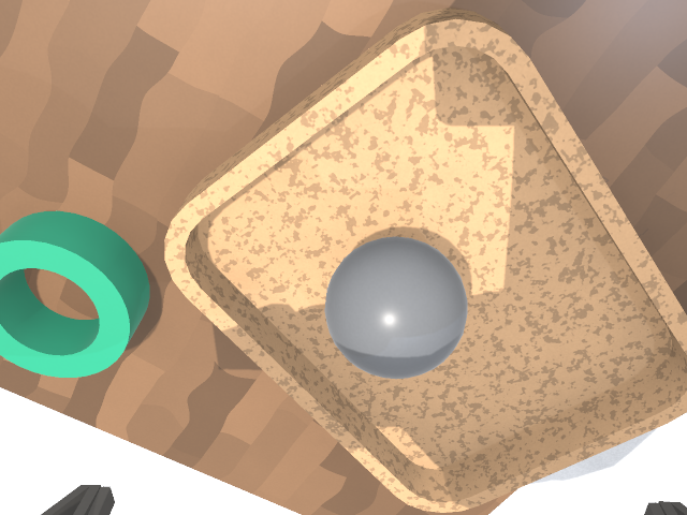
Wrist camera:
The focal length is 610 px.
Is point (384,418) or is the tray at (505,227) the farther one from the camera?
point (384,418)
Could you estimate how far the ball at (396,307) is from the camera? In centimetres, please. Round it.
15 centimetres
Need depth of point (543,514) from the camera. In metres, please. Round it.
0.25 metres
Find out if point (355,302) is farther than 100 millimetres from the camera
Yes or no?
yes
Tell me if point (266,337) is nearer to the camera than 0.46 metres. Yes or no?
yes
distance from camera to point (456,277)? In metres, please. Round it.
0.16 metres
